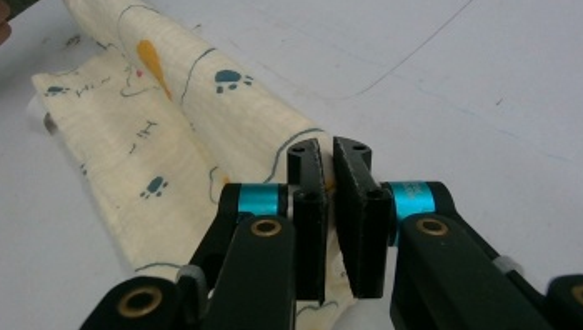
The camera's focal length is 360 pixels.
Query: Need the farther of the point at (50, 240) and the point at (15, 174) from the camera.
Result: the point at (15, 174)
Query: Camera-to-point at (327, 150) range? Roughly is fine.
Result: 112 millimeters
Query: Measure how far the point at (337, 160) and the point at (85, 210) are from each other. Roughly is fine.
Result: 176 millimeters
